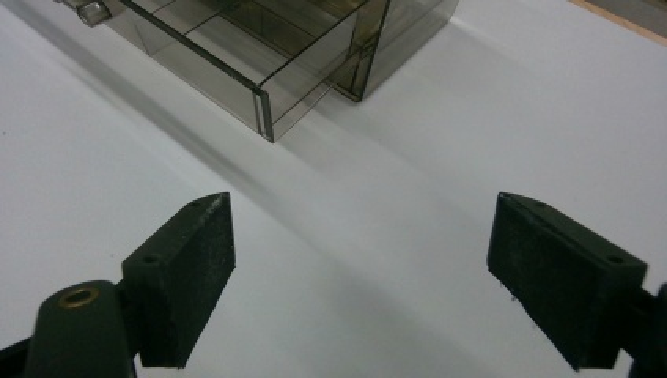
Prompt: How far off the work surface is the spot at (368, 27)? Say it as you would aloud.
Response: five centimetres

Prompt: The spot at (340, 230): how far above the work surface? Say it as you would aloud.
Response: zero centimetres

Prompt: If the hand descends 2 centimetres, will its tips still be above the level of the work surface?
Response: yes

